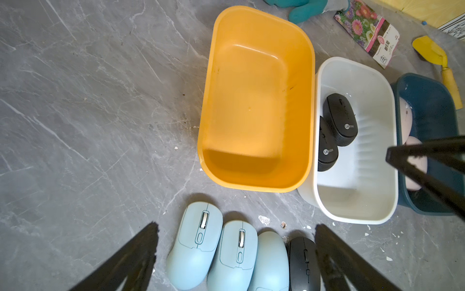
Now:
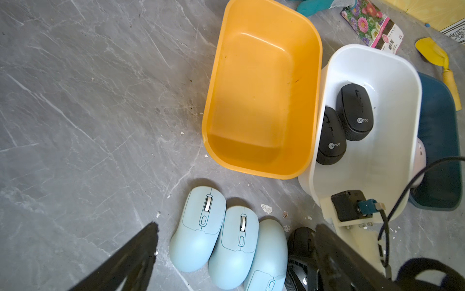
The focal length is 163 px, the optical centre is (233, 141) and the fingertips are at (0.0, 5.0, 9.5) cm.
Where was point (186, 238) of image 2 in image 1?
[183, 256]
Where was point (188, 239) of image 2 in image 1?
[184, 257]
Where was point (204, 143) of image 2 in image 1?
[199, 159]
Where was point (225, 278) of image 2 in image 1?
out of view
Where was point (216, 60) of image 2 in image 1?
[208, 73]
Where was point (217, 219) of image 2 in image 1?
[214, 235]
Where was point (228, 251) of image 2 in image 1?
[227, 268]
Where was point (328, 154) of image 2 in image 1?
[323, 160]
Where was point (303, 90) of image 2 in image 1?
[298, 97]
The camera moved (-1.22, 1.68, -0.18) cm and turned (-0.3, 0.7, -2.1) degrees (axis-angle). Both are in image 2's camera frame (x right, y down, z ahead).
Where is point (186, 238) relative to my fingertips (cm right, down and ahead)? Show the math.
In image 1: (183, 256)
Lens distortion: small
With the camera's turn undone = (183, 256) rotated by (0.3, -0.7, 2.1) degrees = (177, 253)
Shift in y = 253 - 238 = 15 px
Pixels from centre = 253 - 141 = 112 px
Depth = (focal length · move down - pixels from centre · move ahead) / shift = (163 · 1.68 - 112 · (-0.18)) / 15 = (273.84 - (-20.16)) / 15 = 294 / 15 = 19.6 cm
Right of the camera ≈ -5.7 cm
Down from the camera ≈ 11.0 cm
Offset = (right, down, depth) - fingertips = (-5.7, 11.0, 19.6) - (0.0, 5.0, 9.5) = (-5.7, 6.0, 10.1) cm
Between the fingers? no
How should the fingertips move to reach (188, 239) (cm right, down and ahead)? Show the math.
In image 1: (184, 257)
Lens distortion: small
With the camera's turn undone = (184, 257) rotated by (0.3, -0.7, 2.1) degrees = (178, 254)
Shift in y = 254 - 239 = 15 px
Pixels from centre = 254 - 141 = 113 px
Depth = (focal length · move down - pixels from centre · move ahead) / shift = (163 · 1.68 - 113 · (-0.18)) / 15 = (273.84 - (-20.34)) / 15 = 294.18 / 15 = 19.6 cm
Right of the camera ≈ -5.5 cm
Down from the camera ≈ 11.1 cm
Offset = (right, down, depth) - fingertips = (-5.5, 11.1, 19.6) - (0.0, 5.0, 9.5) = (-5.5, 6.1, 10.1) cm
Between the fingers? no
